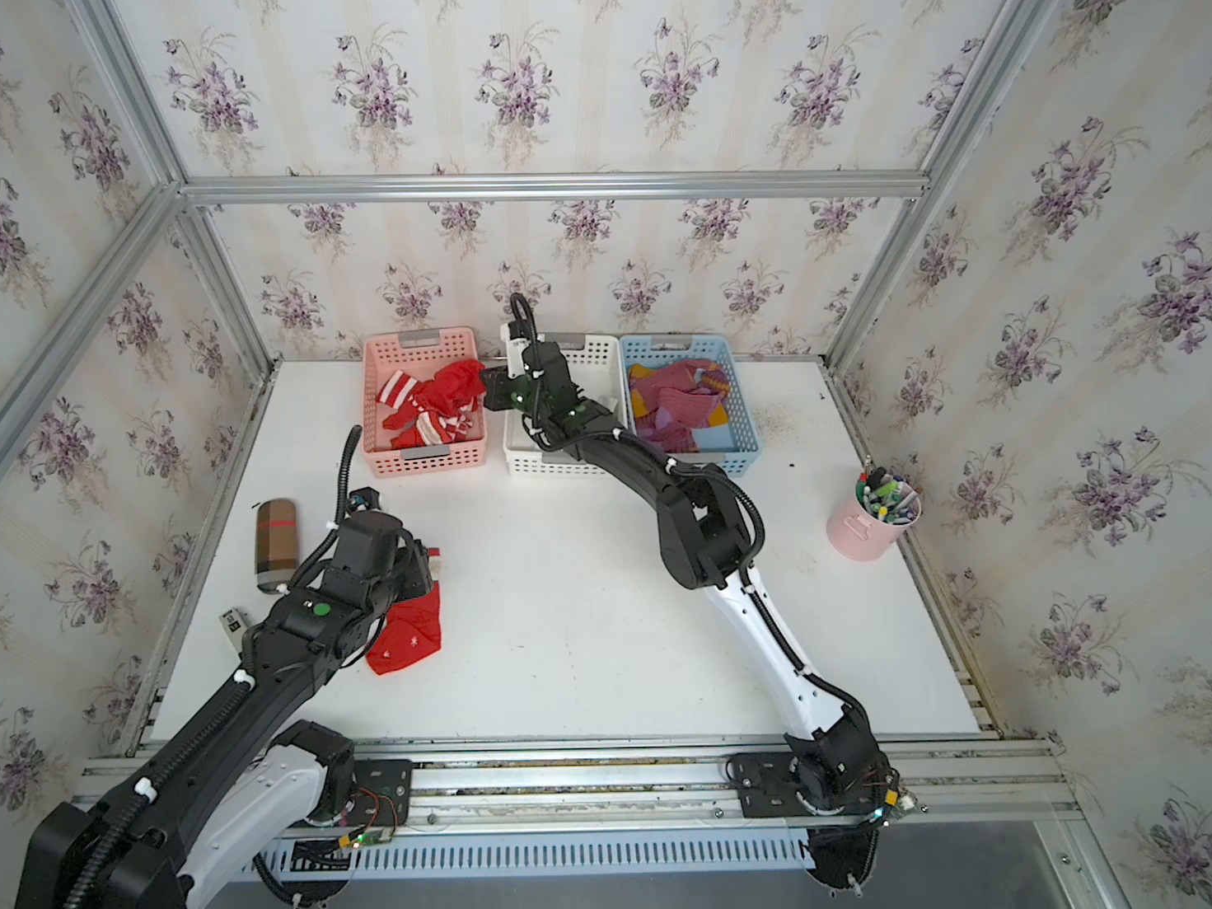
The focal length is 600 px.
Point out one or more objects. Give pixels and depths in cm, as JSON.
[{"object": "aluminium base rail", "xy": [524, 781], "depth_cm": 75.8}, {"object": "pink pen cup", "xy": [864, 524], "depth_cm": 88.0}]
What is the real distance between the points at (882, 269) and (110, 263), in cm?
121.5
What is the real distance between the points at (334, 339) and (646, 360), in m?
0.623
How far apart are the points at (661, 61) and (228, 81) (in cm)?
61.8
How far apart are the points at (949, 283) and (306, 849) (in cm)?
120.8
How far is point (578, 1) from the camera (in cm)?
80.6
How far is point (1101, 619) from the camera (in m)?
0.715
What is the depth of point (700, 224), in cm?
105.9
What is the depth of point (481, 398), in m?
0.962
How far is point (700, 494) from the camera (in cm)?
73.4
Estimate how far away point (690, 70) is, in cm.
87.4
